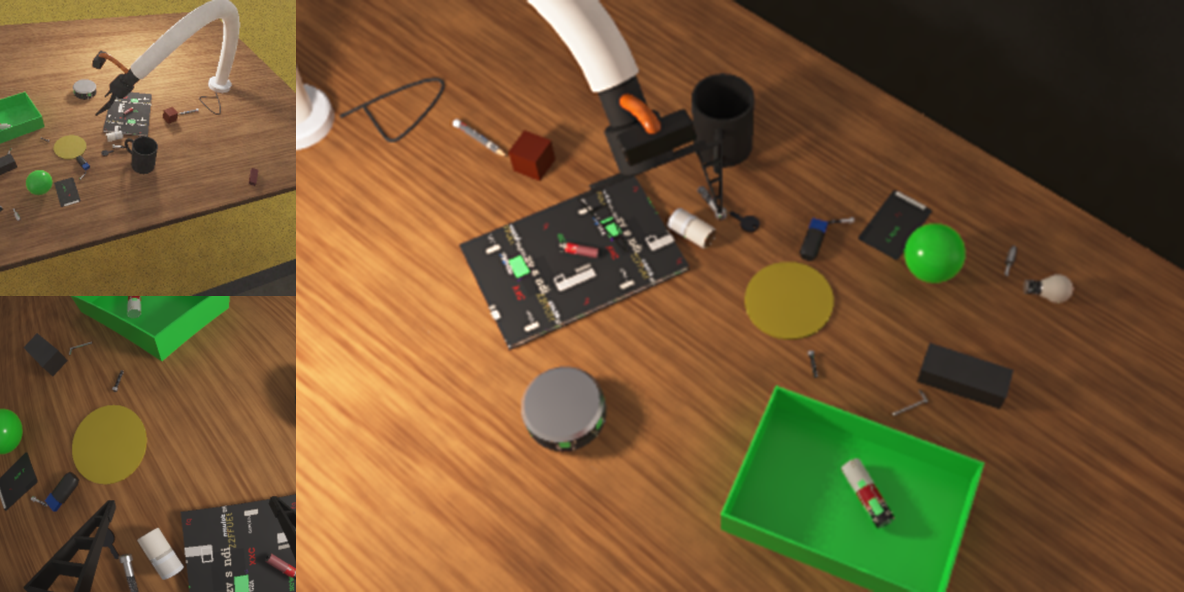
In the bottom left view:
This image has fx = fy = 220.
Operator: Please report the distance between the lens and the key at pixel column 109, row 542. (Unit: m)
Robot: About 0.235m.
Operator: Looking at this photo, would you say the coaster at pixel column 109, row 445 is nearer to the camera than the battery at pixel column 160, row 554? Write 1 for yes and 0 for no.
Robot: 0
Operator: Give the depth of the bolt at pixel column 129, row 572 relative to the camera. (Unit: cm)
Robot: Estimated at 21.2cm.
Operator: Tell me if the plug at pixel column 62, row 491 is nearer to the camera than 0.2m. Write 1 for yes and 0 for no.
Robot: 0
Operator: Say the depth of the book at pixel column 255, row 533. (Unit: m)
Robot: About 0.195m.
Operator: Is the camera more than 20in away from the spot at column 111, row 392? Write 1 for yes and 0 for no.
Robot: 0
